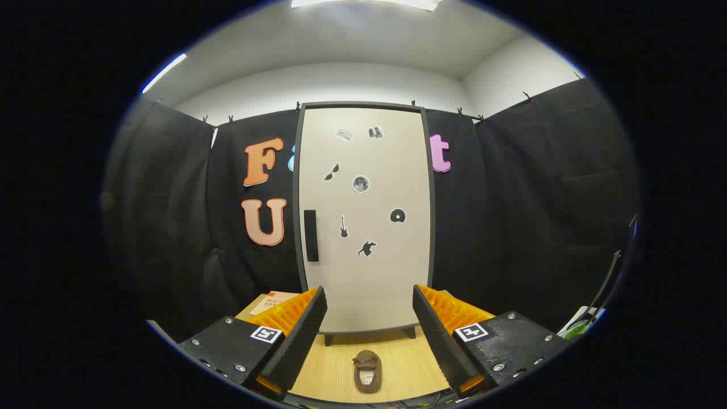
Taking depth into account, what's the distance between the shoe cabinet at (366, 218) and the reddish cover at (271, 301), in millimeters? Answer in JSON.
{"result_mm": 622}

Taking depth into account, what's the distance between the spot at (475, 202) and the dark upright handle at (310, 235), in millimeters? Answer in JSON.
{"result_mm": 1076}

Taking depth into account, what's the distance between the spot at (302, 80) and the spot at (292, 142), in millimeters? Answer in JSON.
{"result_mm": 781}

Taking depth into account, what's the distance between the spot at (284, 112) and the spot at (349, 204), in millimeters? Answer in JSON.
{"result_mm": 1105}

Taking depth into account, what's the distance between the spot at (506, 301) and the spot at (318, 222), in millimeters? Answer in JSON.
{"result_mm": 1328}

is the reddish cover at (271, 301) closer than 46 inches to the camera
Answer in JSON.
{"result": true}

